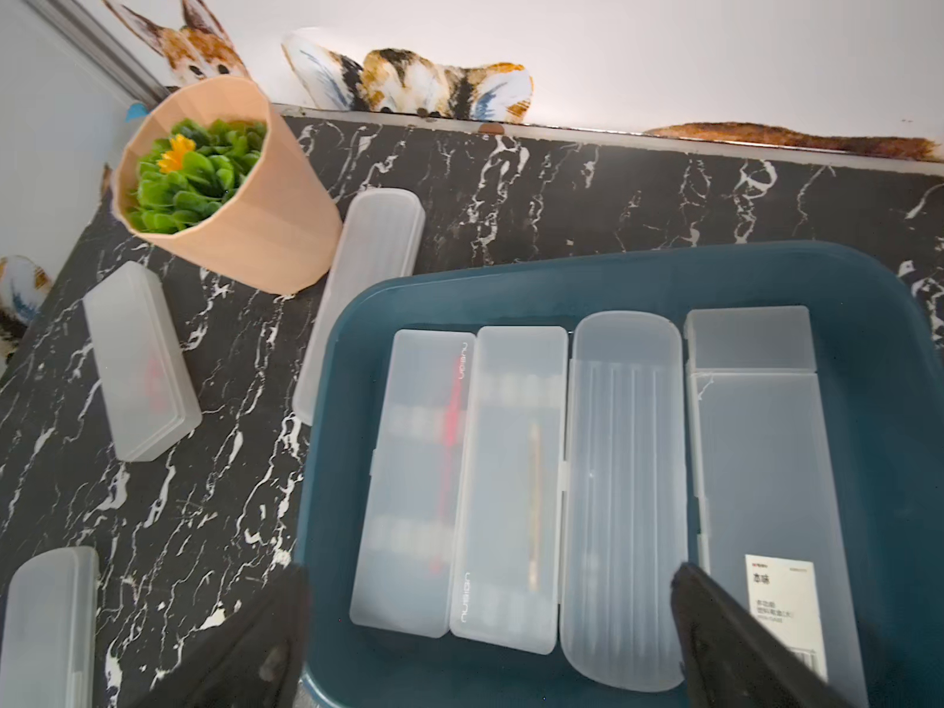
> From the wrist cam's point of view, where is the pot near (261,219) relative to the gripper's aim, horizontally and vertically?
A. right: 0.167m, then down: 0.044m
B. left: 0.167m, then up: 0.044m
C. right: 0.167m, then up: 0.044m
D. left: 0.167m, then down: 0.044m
B.
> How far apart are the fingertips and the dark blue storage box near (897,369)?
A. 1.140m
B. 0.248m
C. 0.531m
B.
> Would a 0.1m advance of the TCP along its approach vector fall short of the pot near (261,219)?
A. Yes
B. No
A.
